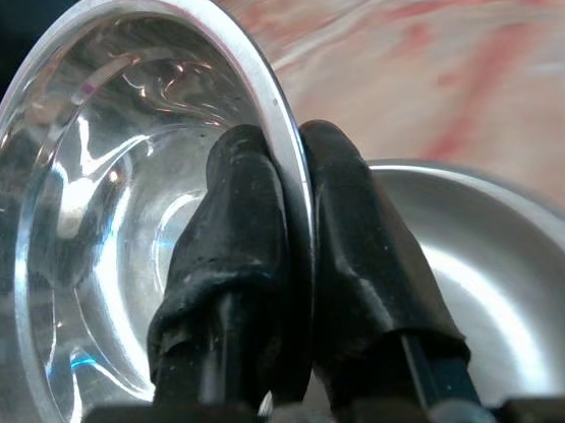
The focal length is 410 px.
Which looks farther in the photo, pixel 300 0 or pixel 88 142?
pixel 300 0

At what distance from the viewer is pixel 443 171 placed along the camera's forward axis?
0.178 meters

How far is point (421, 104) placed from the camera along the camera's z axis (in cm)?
25.2

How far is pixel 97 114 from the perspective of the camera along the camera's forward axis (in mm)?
145

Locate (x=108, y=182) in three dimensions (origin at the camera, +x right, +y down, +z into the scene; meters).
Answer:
(-0.066, -0.011, 0.154)

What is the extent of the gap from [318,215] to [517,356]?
0.364 feet

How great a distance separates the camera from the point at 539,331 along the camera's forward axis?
0.442 ft

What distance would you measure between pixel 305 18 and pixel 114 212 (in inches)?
14.39

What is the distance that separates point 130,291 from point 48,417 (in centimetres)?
5.1

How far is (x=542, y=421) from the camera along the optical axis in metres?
0.052

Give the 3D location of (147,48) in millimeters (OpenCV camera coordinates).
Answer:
(-40, -48, 118)

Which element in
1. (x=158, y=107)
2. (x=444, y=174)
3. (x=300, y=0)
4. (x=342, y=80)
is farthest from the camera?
(x=300, y=0)

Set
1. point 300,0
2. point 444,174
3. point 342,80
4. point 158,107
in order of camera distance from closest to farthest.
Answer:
point 158,107 < point 444,174 < point 342,80 < point 300,0

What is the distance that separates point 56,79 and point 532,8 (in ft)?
0.936

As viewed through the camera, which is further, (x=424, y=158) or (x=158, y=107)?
(x=424, y=158)

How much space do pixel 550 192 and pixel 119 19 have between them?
0.553 ft

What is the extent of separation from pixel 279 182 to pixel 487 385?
0.113 meters

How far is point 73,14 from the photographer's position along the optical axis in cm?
11.3

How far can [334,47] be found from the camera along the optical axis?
36.1 cm

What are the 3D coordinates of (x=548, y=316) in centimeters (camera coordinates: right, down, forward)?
(8.5, 3.4, 13.4)

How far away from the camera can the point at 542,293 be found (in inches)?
5.42

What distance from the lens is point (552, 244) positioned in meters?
0.138

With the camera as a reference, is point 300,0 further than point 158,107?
Yes
